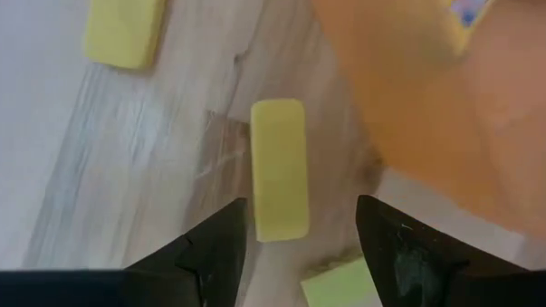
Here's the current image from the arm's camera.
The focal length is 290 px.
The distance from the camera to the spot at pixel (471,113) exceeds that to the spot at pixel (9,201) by 0.030 m.
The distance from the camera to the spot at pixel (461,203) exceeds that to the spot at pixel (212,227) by 0.064 m.
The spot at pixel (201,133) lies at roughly 0.121 m from the camera.
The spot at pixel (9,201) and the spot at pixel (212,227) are 0.089 m apart.
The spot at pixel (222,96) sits 0.121 m from the camera.
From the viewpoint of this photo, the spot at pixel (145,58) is 0.107 m away.
